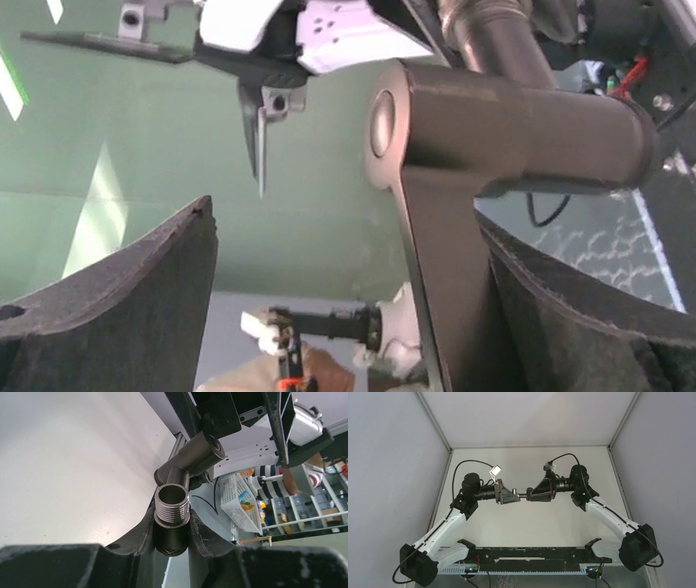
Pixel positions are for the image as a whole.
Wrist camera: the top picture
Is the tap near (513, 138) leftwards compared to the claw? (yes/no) No.
